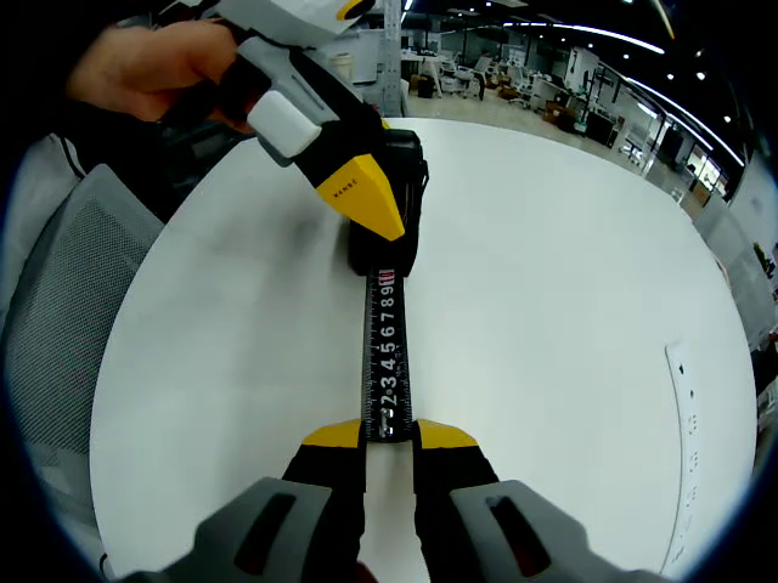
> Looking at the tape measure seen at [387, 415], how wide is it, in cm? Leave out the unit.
2
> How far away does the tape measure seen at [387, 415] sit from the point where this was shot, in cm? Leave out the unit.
11
